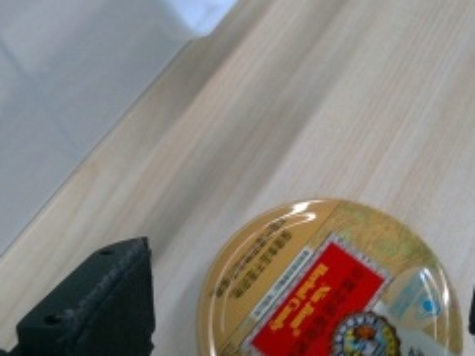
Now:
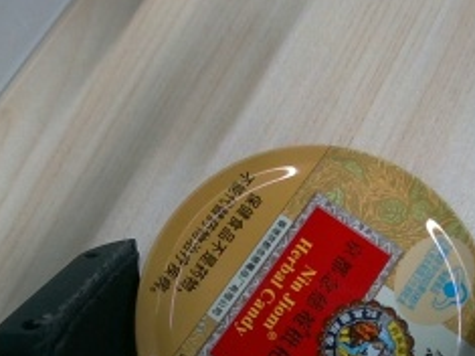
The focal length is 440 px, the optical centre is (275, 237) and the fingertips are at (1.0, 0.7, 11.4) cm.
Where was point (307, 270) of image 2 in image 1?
[323, 286]
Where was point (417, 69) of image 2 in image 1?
[408, 148]
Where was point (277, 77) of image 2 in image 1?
[302, 149]
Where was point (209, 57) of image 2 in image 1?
[250, 132]
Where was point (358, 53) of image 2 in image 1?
[364, 134]
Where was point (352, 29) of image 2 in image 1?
[359, 116]
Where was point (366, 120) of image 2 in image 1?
[369, 183]
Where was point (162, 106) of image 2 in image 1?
[213, 166]
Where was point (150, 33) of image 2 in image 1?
[206, 112]
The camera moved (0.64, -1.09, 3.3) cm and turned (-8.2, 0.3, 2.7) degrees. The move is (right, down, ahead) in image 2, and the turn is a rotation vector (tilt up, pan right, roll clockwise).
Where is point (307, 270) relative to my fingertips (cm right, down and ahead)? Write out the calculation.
In image 1: (323, 286)
Lens distortion: small
Without the rotation = (323, 286) rotated by (8.2, -0.3, -2.7) degrees = (321, 221)
Parallax in y = 221 - 270 = -49 px
Pixels from centre = 221 - 237 = -16 px
Depth = (focal length · move down - pixels from centre · move ahead) / parallax = (440 · (-1.09) - (-16) · 3.3) / (-49) = (-479.6 - (-52.8)) / (-49) = -426.8 / (-49) = 8.7 cm
Right of the camera = (x - centre x) · depth / focal length = (307 - 275) · 8.7 / 440 = 0.6 cm
Down from the camera = (y - centre y) · depth / focal length = (270 - 237) · 8.7 / 440 = 0.7 cm
From the fingertips = (right, down, depth) - fingertips = (0.6, 0.7, 8.7) - (1.0, 0.7, 11.4) = (-0.4, 0.0, -2.7) cm
Between the fingers? yes
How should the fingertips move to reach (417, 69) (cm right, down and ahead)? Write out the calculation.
In image 1: (408, 148)
Lens distortion: small
Without the rotation = (408, 148) rotated by (8.2, -0.3, -2.7) degrees = (405, 74)
Parallax in x = 405 - 417 = -12 px
Pixels from centre = 405 - 275 = 130 px
Depth = (focal length · move right - pixels from centre · move ahead) / parallax = (440 · 0.64 - 130 · 3.3) / (-12) = (281.6 - 429) / (-12) = -147.4 / (-12) = 12.3 cm
Right of the camera = (x - centre x) · depth / focal length = (417 - 275) · 12.3 / 440 = 4.0 cm
Down from the camera = (y - centre y) · depth / focal length = (69 - 237) · 12.3 / 440 = -4.7 cm
From the fingertips = (right, down, depth) - fingertips = (4.0, -4.7, 12.3) - (1.0, 0.7, 11.4) = (3.0, -5.4, 0.9) cm
Between the fingers? no
